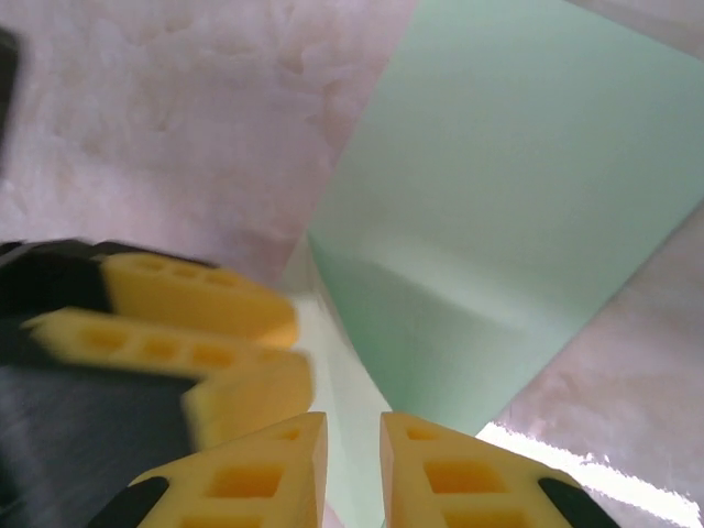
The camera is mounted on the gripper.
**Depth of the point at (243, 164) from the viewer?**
18.0 cm.

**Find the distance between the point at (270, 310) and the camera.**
14.5 cm.

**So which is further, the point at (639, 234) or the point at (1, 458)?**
The point at (639, 234).

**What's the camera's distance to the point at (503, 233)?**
12.8 cm.

